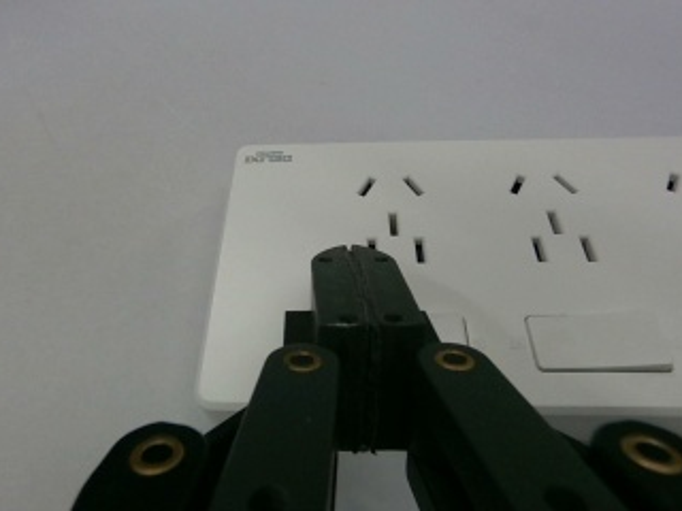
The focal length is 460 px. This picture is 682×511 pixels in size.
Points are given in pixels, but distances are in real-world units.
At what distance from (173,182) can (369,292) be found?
115mm

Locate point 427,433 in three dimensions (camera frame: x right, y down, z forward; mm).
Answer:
(13, 27, 72)

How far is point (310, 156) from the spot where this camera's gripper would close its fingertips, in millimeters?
52

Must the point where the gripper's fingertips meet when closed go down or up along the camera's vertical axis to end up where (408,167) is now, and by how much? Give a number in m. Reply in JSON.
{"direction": "up", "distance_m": 0.035}

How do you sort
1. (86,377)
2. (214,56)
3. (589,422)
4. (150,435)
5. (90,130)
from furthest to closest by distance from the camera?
1. (214,56)
2. (90,130)
3. (86,377)
4. (589,422)
5. (150,435)

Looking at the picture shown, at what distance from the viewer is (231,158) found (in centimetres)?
17.9

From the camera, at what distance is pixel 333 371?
70mm

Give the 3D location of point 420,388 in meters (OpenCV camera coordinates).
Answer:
(0.012, 0.021, 0.073)

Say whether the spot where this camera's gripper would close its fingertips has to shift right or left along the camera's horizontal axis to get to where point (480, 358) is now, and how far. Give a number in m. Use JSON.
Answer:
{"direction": "right", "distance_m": 0.021}

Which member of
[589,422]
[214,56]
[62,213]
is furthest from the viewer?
[214,56]

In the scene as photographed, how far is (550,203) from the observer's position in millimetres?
134

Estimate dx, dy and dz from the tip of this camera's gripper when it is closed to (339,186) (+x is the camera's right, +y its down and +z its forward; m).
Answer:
(-0.001, -0.029, 0.026)

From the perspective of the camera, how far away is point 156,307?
141mm

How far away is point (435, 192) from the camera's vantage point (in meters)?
0.14

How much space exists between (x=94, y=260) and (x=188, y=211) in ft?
0.12

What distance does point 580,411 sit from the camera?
10.3cm

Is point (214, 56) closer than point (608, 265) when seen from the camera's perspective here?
No

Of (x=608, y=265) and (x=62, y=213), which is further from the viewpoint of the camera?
(x=62, y=213)

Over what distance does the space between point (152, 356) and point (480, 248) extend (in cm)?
9.8

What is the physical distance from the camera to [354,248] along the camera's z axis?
4.79 inches

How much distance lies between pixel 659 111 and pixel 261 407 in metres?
0.20

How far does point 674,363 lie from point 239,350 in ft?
0.32

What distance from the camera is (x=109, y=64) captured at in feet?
0.70

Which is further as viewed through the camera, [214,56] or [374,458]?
[214,56]

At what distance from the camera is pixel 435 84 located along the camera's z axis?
204mm

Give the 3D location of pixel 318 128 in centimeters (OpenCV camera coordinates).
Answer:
(-0.9, -5.1, 18.8)

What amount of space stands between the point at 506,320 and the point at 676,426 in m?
0.04
